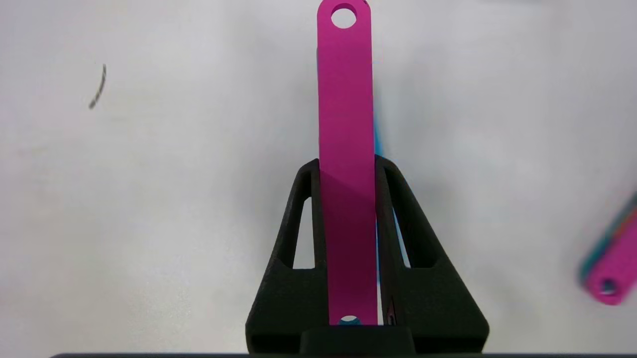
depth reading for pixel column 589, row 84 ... 0.196 m.
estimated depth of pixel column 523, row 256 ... 0.181 m.
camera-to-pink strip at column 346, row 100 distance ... 0.122 m.
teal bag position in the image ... Not in the image.
